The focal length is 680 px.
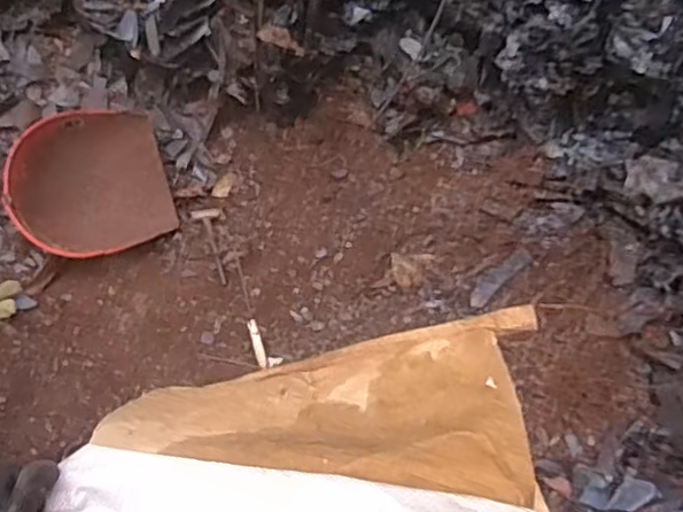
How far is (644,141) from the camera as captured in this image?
1.588 meters

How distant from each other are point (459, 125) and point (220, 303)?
727 mm

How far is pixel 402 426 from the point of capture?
0.665 meters

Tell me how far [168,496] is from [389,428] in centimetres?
22.9

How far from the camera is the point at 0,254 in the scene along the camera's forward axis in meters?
1.614

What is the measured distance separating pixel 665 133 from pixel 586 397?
53.0 cm

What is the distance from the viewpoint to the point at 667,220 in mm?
1486

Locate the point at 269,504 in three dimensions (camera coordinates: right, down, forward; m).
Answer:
(-0.060, 0.201, 0.531)

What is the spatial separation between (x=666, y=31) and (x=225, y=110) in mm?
1032

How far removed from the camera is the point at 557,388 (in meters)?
1.464

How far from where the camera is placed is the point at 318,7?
1722mm

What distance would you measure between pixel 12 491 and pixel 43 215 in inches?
51.90

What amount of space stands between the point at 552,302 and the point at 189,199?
2.948 ft

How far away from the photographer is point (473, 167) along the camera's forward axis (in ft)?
5.949

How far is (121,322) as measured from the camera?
1.604 m

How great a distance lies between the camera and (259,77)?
5.888ft

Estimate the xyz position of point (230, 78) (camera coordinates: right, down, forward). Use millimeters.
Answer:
(-307, -459, 1809)

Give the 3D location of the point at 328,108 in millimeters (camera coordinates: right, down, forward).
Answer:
(-57, -384, 1894)
